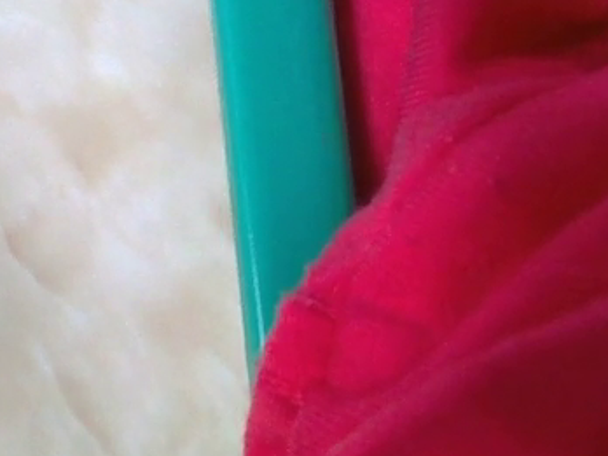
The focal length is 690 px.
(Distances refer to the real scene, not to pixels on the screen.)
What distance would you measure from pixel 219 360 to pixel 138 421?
24mm

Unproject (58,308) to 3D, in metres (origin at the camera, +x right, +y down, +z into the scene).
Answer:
(-0.059, 0.020, 0.170)

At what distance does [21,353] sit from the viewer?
168 millimetres

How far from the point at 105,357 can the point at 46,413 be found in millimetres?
18

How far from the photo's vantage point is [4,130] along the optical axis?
0.17 meters

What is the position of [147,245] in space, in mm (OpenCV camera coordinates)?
(-39, 4, 176)

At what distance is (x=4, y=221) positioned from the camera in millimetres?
170

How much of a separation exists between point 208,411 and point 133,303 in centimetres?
3.3

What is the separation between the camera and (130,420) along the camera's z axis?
170 millimetres

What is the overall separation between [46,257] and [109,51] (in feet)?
0.18

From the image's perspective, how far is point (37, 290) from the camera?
0.557 feet

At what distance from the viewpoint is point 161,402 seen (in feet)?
0.56

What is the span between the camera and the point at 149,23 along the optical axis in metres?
0.18

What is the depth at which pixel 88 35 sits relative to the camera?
18.0cm

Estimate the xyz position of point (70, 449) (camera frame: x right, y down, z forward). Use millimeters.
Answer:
(-56, 53, 167)

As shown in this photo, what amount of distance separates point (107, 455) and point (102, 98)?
8.8 centimetres

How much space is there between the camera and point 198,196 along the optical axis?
0.18m
